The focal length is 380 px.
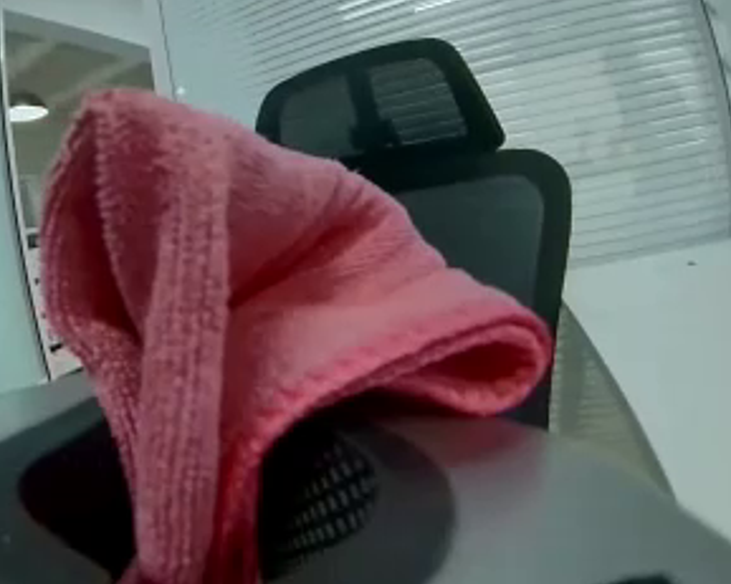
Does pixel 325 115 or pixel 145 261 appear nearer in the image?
pixel 145 261

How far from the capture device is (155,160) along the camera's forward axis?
2.02 inches

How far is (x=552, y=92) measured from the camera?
61.5 centimetres

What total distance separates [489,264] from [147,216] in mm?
618

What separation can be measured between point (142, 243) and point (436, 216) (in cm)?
60.5

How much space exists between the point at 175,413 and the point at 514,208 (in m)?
0.62

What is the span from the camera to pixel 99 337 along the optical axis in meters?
0.06

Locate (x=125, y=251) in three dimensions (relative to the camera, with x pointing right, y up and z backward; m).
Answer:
(-0.039, 0.005, -0.055)

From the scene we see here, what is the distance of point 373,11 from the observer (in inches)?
24.05

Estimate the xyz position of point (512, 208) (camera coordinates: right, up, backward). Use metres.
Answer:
(0.227, 0.116, -0.602)

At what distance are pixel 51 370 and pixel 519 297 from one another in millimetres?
1612

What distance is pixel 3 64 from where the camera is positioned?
2.741ft

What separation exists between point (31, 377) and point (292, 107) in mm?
1493

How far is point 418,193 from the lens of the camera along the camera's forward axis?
0.63m

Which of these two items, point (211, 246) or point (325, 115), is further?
point (325, 115)

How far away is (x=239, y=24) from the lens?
653 millimetres

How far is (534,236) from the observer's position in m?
0.60

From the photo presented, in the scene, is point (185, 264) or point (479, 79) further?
point (479, 79)

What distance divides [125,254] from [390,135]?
1.816ft

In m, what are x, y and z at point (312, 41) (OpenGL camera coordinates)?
(-0.074, 0.484, -0.648)

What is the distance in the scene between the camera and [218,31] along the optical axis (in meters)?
0.67
